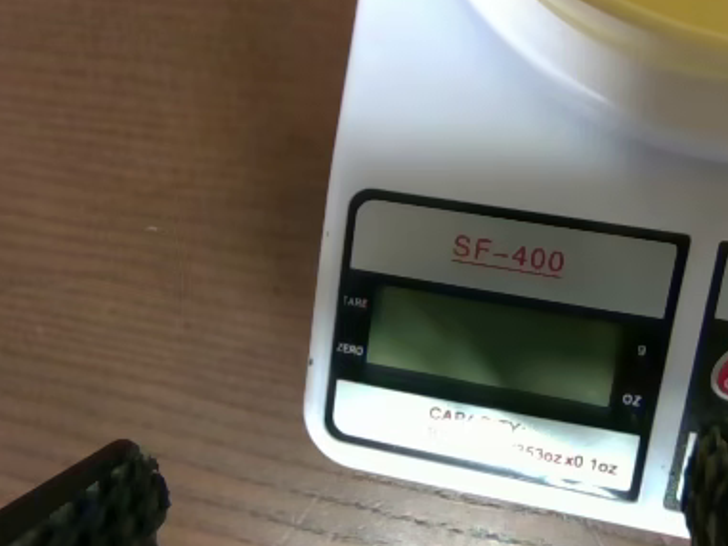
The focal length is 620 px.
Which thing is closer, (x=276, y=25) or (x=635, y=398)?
(x=635, y=398)

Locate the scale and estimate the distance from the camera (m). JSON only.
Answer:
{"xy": [532, 161], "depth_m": 0.121}

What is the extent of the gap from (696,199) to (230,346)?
11.3 cm

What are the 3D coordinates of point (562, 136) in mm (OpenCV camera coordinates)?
(39, -27, 119)

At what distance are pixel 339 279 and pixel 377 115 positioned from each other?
35 mm

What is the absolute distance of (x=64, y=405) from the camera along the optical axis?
0.17 meters

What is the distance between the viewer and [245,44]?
0.518ft

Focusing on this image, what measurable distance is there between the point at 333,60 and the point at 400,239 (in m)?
0.05

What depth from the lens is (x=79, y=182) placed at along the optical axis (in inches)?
6.68

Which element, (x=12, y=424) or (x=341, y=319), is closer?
(x=341, y=319)

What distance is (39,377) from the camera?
174 millimetres

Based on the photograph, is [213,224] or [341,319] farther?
[213,224]

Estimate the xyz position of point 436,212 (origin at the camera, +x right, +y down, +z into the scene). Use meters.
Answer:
(0.015, -0.012, 0.126)

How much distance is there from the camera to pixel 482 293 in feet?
0.41

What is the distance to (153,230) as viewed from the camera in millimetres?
165

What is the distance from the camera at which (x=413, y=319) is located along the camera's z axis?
0.13 m

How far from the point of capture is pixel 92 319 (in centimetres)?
17.0
